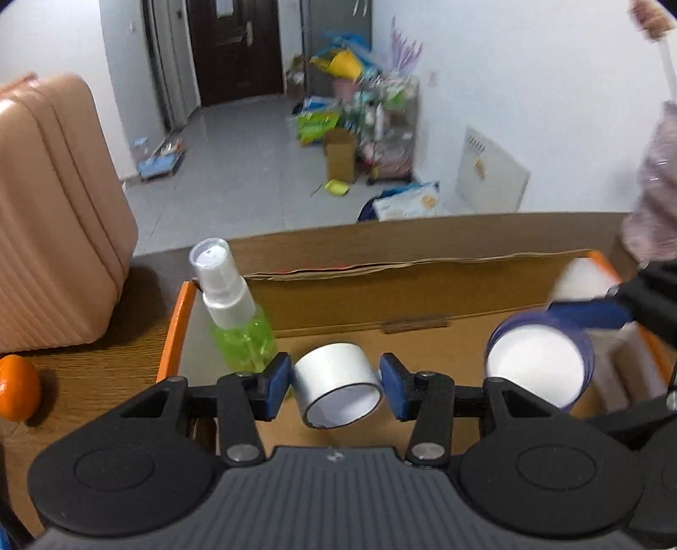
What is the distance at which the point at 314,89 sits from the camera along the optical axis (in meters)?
2.361

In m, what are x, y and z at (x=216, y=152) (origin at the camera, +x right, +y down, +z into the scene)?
(-1.037, -1.124, 2.416)

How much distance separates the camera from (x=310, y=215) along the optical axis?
5.540 feet

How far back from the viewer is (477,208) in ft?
3.836

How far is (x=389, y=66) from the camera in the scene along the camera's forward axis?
5.816 ft

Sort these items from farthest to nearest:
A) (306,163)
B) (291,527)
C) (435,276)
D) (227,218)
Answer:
(306,163), (227,218), (435,276), (291,527)

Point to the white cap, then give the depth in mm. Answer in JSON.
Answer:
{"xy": [338, 383], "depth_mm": 129}

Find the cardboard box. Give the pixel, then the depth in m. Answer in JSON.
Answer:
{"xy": [422, 297], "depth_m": 0.227}

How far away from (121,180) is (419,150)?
7.479 ft

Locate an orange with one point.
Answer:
(17, 386)

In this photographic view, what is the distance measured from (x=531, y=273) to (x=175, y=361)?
25.8 cm

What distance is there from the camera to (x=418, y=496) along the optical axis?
4.6cm

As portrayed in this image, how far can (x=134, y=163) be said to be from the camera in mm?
1993

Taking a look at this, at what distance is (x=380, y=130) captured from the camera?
1651 mm

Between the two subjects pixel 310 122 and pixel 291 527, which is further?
pixel 310 122

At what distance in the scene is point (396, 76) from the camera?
4.989 ft

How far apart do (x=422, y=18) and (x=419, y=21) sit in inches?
1.61

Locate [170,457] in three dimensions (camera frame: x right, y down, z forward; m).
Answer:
(-0.034, 0.036, 0.052)

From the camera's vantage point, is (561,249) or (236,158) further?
(236,158)

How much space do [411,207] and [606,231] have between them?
0.937 metres
